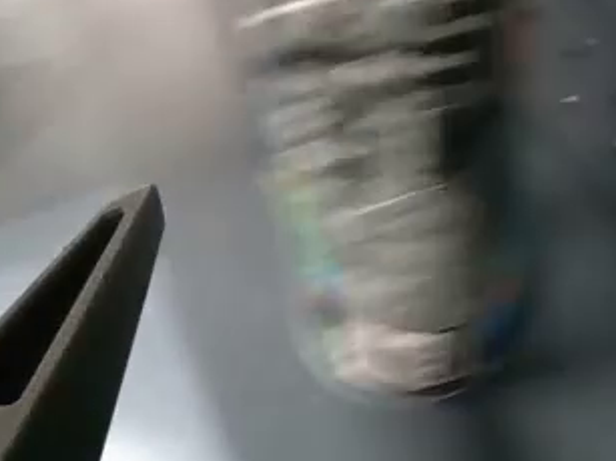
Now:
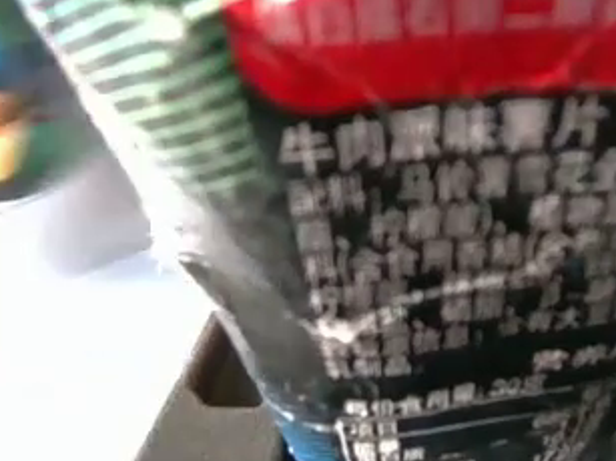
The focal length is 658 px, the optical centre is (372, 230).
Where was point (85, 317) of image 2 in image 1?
out of view
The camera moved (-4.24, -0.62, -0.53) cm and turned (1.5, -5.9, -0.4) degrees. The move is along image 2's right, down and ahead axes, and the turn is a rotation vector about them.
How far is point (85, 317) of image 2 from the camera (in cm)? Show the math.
In image 1: out of view, so can't triangulate
Depth by eye ≈ 25.4 cm
